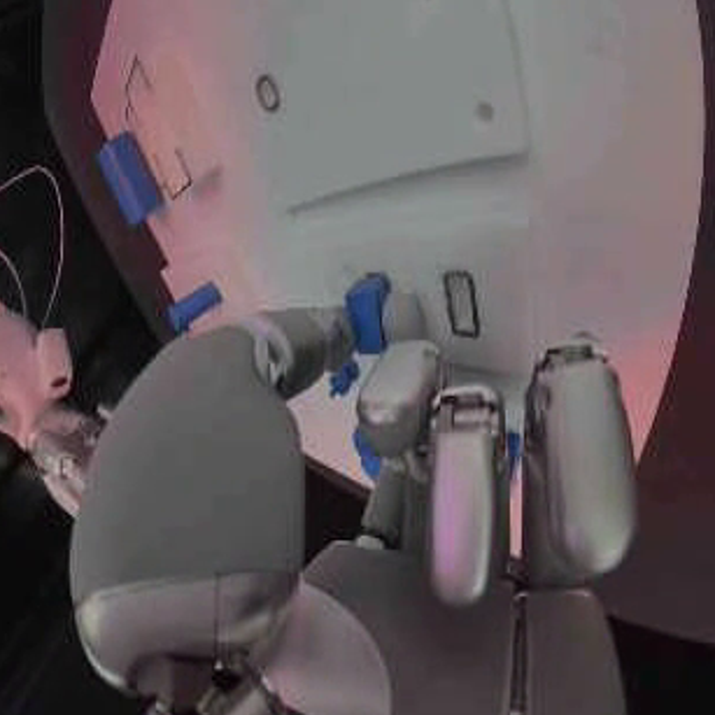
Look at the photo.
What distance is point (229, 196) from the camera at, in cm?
Its depth is about 16.9 centimeters.
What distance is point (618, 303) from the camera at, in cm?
Its depth is about 8.3 centimeters.
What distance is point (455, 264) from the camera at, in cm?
Its depth is about 10.8 centimeters.
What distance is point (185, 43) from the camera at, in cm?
Its depth is about 11.2 centimeters.
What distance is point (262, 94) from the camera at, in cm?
Its depth is about 10.9 centimeters.
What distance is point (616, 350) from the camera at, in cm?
Its depth is about 9.1 centimeters.
